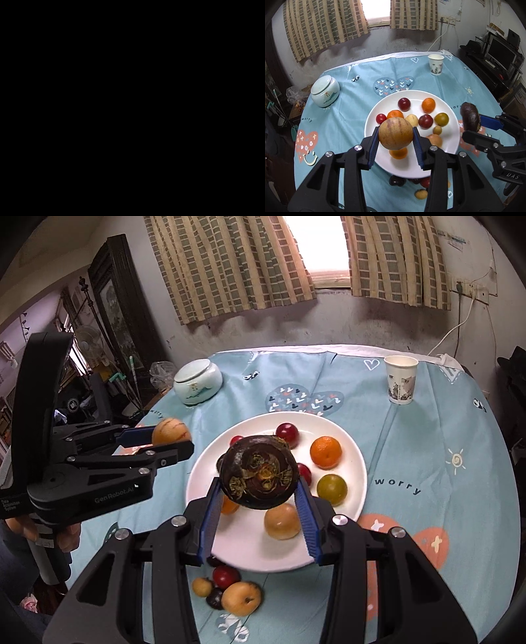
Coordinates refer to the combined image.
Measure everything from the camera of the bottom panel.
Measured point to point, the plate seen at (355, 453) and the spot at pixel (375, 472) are 4.6 cm apart.
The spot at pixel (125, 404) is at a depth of 225.3 cm.
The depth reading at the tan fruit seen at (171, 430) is 16.5 cm.
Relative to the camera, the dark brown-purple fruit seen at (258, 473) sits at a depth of 10.6 cm.
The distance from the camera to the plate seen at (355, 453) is 25.2 cm.
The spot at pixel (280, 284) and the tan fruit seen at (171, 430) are 89.6 cm apart.
